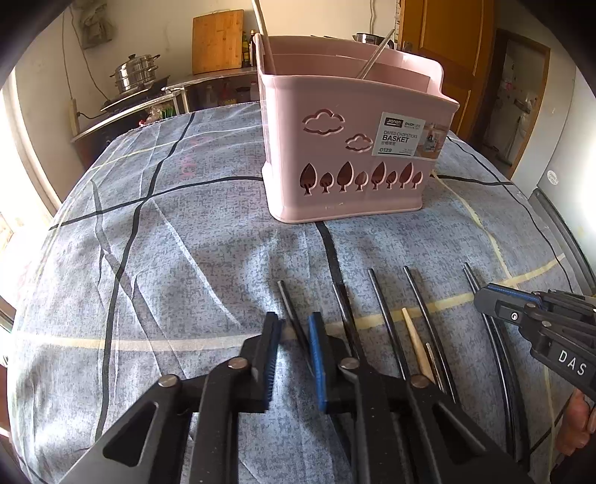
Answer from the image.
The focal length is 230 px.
**Question:** Looking at this photo, what's the depth of the point at <382, 316>?
**Answer:** 5 inches

**Question:** I'd like the distance from the camera to the point at <130, 402>.
**Answer:** 4 inches

**Question:** Is the point at <265, 307> in excess of 2.6 inches from the lens? Return a boolean.
**Answer:** true

**Question:** Is the camera closer to the point at <342, 81> than to the point at <111, 267>? Return a boolean.
**Answer:** true

**Question:** Is the separation between the point at <437, 352> and the camera under 2 inches? Return a boolean.
**Answer:** false

**Question:** Tell me how far into the scene the point at <345, 284> sits, measured from the camera.
**Answer:** 6 inches

**Question:** Estimate the distance that separates the point at <342, 81> and the point at <130, 402>.
**Answer:** 9 inches

